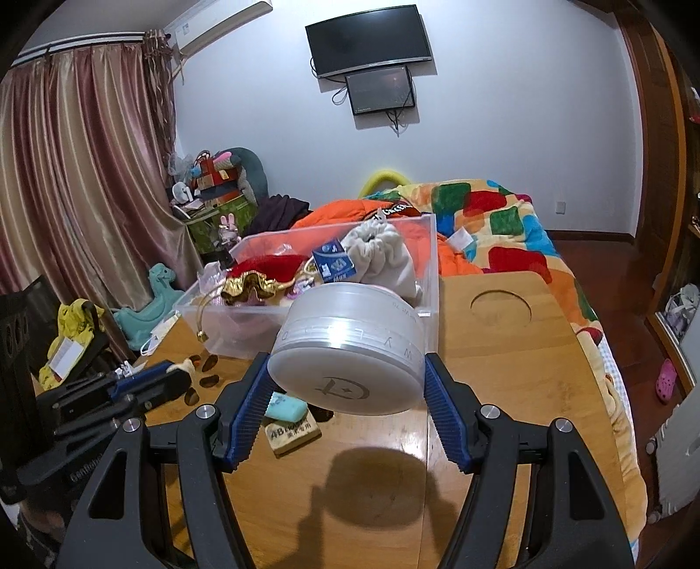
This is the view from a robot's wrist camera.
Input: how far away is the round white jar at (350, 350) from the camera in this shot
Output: 8.3 cm
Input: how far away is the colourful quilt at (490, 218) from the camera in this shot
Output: 67.1 cm
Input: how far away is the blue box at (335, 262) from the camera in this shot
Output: 21.5 cm
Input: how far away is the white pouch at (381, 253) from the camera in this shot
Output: 23.5 cm
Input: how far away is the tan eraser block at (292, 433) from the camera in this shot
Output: 17.5 cm
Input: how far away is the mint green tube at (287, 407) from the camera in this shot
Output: 18.5 cm
